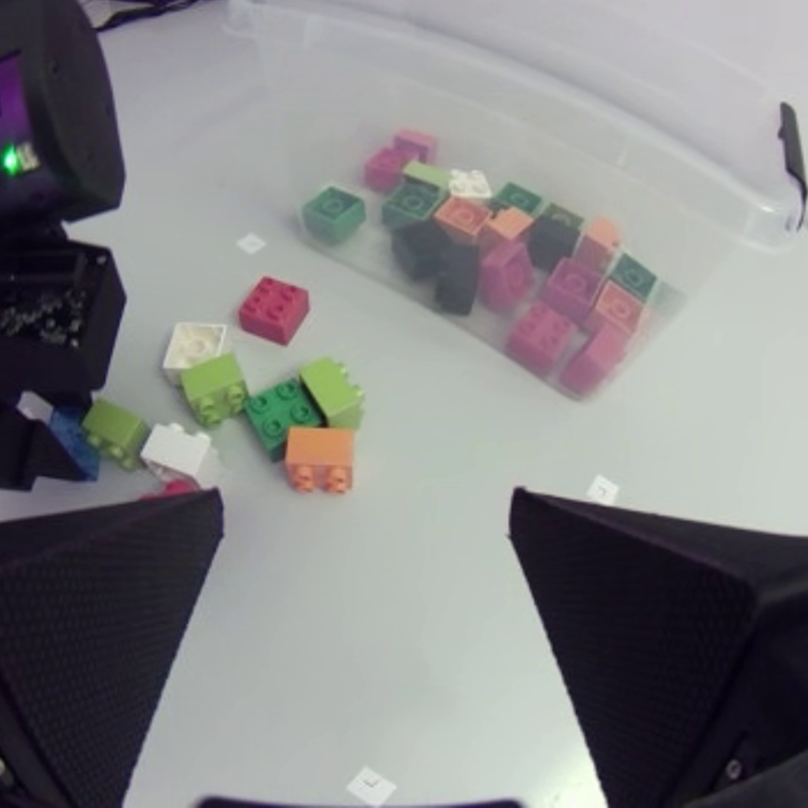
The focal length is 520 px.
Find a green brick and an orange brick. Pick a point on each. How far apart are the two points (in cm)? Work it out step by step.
Green brick: pixel (217, 392), depth ≈ 25.9 cm
Orange brick: pixel (318, 447), depth ≈ 24.2 cm
Offset across the image ≈ 5.9 cm
Depth offset = 25.9 − 24.2 = 1.7 cm
Distance = √(offset across the image² + depth offset²) = √(5.9² + 1.7²) = 6.1 cm
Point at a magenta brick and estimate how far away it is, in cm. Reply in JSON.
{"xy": [544, 328], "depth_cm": 26.8}
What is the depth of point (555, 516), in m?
0.085
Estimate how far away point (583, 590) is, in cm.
7.5
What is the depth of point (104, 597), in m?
0.060
